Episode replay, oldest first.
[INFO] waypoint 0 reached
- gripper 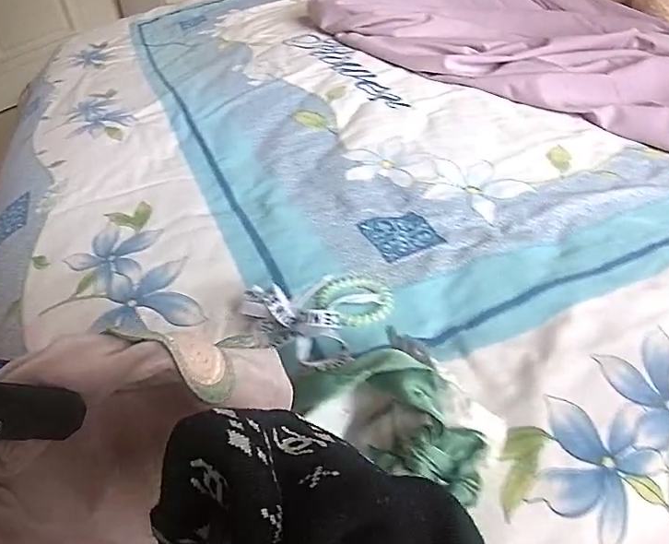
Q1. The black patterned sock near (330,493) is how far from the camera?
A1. 10.7 centimeters.

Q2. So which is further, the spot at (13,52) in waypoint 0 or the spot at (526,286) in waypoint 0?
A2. The spot at (13,52) in waypoint 0.

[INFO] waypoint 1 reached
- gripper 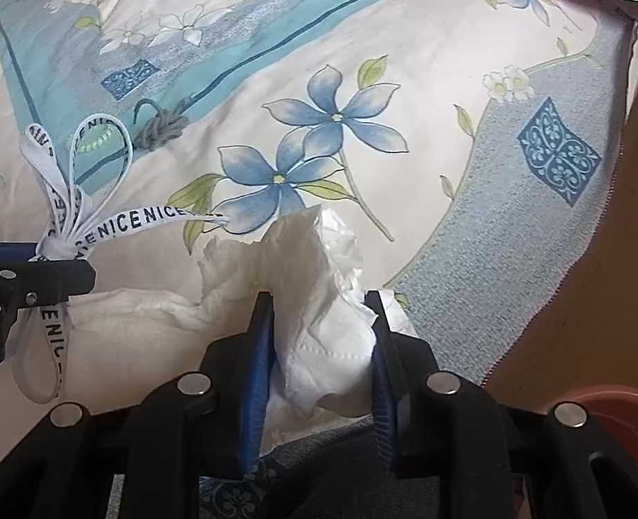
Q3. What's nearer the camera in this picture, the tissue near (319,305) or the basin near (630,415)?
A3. The tissue.

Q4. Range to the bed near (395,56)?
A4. 39.7 centimeters.

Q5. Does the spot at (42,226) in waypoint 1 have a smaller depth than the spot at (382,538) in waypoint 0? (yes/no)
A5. No.

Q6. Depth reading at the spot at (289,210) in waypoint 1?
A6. 32.2 centimeters.

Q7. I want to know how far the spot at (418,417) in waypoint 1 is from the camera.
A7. 7.6 centimeters.

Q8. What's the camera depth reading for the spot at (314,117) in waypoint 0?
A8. 79.8 centimeters.

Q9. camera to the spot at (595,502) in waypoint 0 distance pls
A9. 32.5 centimeters.

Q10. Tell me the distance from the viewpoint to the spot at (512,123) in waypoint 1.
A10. 38.4 centimeters.

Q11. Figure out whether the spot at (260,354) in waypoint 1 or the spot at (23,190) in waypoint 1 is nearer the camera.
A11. The spot at (260,354) in waypoint 1.

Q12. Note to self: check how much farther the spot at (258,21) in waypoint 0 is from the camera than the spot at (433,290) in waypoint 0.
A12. 74.7 centimeters.

